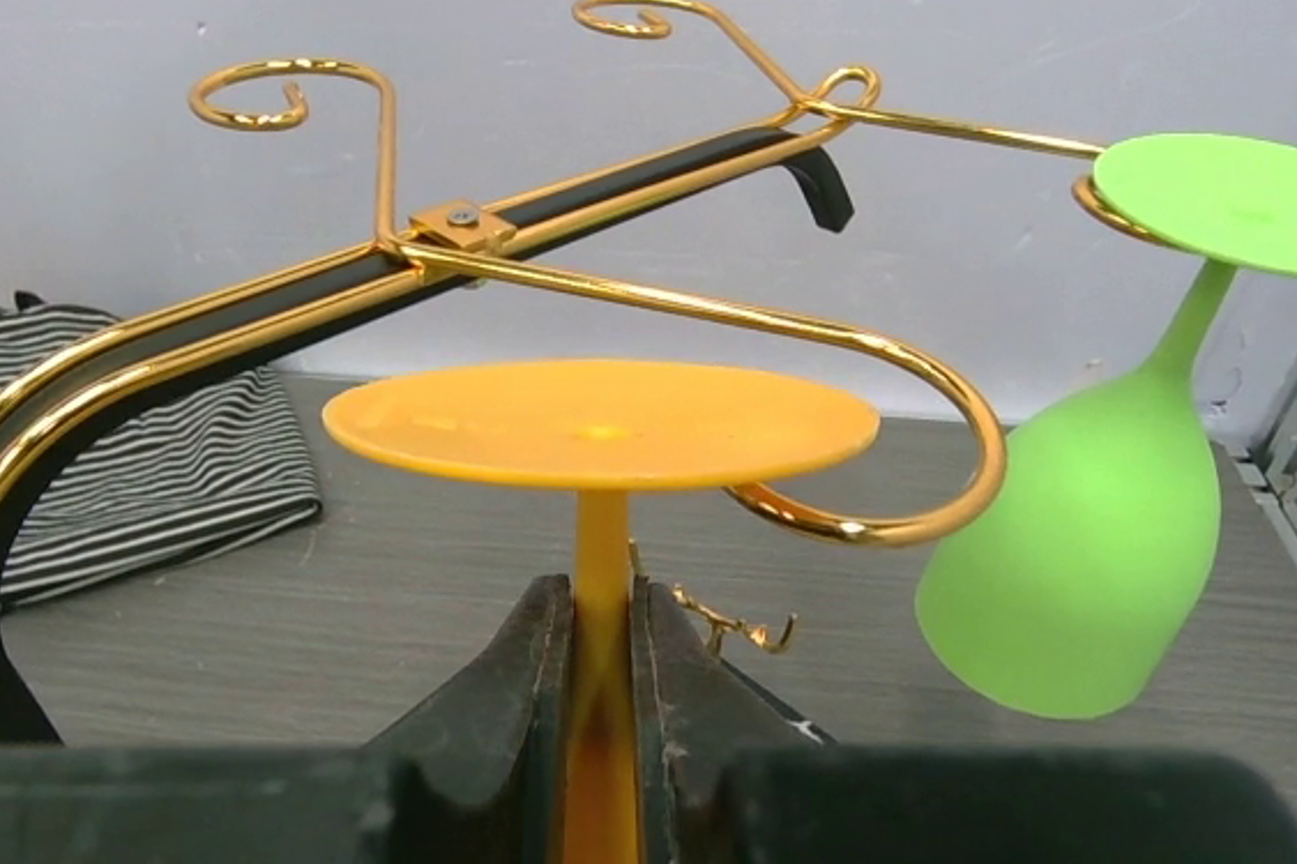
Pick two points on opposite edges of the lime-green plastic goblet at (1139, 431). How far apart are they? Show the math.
True size ~ 18.2 cm
Edges: (1023, 710), (1261, 141)
Apparent size = sqrt((1261 - 1023)**2 + (710 - 141)**2) = 617 px
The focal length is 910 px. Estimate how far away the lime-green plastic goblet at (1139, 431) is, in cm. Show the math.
Distance = focal length * true size / apparent size = 910 * 18.2 / 617 = 26.8 cm
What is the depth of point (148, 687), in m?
0.46
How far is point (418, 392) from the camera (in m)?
0.13
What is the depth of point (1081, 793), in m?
0.03
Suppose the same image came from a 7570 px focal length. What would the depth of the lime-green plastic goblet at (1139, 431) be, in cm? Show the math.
Distance = focal length * true size / apparent size = 7570 * 18.2 / 617 = 223.3 cm
